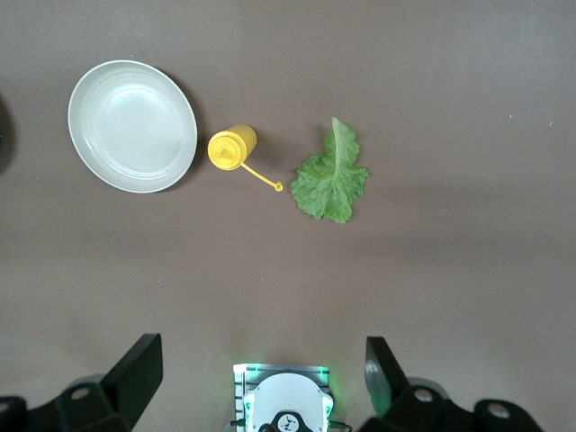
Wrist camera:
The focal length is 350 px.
Suppose the image were accidentally flipped horizontally. Would the green lettuce leaf then show up to the right or left of the yellow squeeze bottle at column 232, row 144?
left
Going to the green lettuce leaf and then back again, does the gripper move rightward first, in the camera's view?
yes
